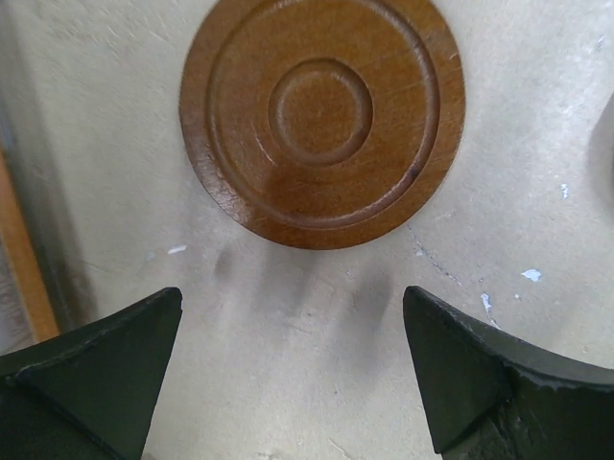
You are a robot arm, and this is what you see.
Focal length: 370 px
**Question:** What depth does the camera see the ringed brown coaster at [321, 120] at? In centimetres, please. Digits only.
**Answer:** 14.8

**Question:** Identify whichever of the surface at [493, 441] and the surface at [494, 83] lies farther from the camera.
**Answer:** surface at [494, 83]

**Question:** I want to know how far the surface at [373, 315] is from the camera. In centimetres, please. Digits only.
**Answer:** 17.0

**Question:** Depth of the surface at [456, 234] from the viewer? In centimetres, please. Digits only.
**Answer:** 15.8

